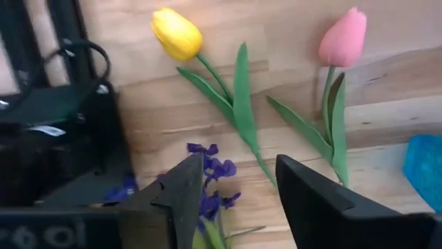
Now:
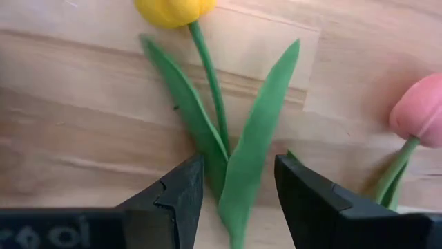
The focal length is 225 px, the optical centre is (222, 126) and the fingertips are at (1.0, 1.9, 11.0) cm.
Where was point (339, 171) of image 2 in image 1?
[304, 95]
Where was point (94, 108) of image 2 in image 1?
[169, 105]
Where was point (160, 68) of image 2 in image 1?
[188, 78]
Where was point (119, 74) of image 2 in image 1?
[173, 86]
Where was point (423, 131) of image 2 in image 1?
[328, 62]
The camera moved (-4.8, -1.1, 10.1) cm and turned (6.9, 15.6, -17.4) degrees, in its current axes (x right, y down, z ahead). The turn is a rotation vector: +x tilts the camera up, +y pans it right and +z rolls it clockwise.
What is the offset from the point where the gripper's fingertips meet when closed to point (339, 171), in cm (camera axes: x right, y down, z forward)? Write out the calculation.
In image 1: (304, 95)
Lens distortion: small
With the camera's turn undone = (304, 95) rotated by (-6.9, -15.6, 17.4) degrees = (241, 138)
Disparity in x = 241 − 339 = -98 px
Pixels from centre = 241 − 222 = 19 px
Depth = (focal length × move right − pixels from centre × move ahead) / disparity = (225 × (-4.8) − 19 × 10.1) / (-98) = (-1080 − 191.9) / (-98) = -1271.9 / (-98) = 13.0 cm
Right of the camera = (x − centre x) × depth / focal length = (339 − 222) × 13.0 / 225 = 6.8 cm
Down from the camera = (y − centre y) × depth / focal length = (171 − 126) × 13.0 / 225 = 2.6 cm
Offset = (right, down, depth) − fingertips = (6.8, 2.6, 13.0) − (1.0, 1.9, 11.0) = (5.8, 0.7, 2.0) cm
Between the fingers? no
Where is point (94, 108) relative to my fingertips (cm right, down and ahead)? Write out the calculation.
In image 1: (169, 105)
Lens distortion: small, but the shift is too small to rely on once the turn is undone
Depth ≈ 10.5 cm
Right of the camera = (x − centre x) × depth / focal length = (94 − 222) × 10.5 / 225 = -6.0 cm
Down from the camera = (y − centre y) × depth / focal length = (108 − 126) × 10.5 / 225 = -0.8 cm
Offset = (right, down, depth) − fingertips = (-6.0, -0.8, 10.5) − (1.0, 1.9, 11.0) = (-7.0, -2.7, -0.5) cm
Between the fingers? no
